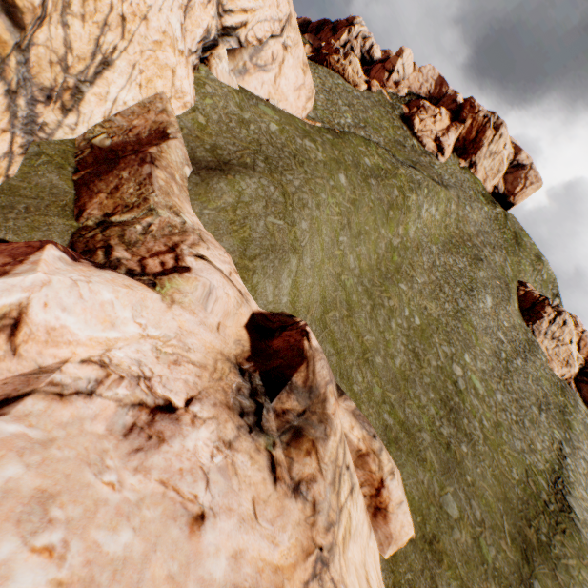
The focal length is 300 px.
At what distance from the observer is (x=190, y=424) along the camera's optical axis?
8317mm

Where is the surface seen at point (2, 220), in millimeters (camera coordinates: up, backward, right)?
(2492, -10385, -9892)

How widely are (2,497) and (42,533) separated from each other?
72cm

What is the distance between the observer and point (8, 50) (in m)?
8.87

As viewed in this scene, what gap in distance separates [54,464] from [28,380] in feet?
6.68

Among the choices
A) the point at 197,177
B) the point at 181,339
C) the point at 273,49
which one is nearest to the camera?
the point at 181,339

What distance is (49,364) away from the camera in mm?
6807

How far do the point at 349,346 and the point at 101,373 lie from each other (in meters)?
15.4

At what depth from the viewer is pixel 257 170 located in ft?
62.7

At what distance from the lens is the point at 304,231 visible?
19356 millimetres

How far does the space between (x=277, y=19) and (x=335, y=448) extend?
28.3 metres

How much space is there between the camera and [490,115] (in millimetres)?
61970

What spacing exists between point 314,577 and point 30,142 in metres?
17.2

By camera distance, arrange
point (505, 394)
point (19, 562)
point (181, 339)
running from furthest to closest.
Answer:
1. point (505, 394)
2. point (181, 339)
3. point (19, 562)

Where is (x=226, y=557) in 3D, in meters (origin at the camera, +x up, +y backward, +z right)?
(-5.47, -6.39, -1.40)

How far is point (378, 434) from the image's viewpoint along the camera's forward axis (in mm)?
17726

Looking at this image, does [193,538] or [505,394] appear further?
[505,394]

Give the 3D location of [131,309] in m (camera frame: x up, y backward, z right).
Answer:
(-0.45, -8.97, -4.74)

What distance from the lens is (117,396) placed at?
296 inches

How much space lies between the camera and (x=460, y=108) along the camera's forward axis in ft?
211

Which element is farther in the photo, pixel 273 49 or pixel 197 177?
pixel 273 49

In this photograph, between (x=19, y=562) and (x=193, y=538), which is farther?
(x=193, y=538)

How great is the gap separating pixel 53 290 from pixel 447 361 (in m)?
29.2
